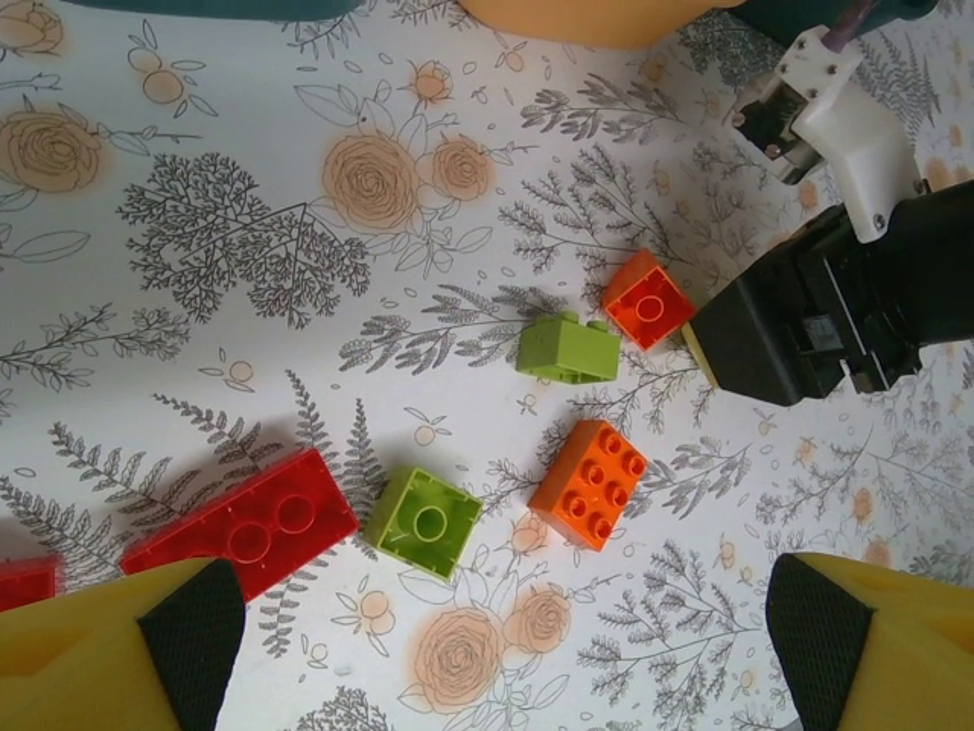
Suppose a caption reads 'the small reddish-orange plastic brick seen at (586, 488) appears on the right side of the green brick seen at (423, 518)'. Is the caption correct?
yes
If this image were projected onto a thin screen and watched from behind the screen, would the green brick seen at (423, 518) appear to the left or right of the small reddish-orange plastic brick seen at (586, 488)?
right
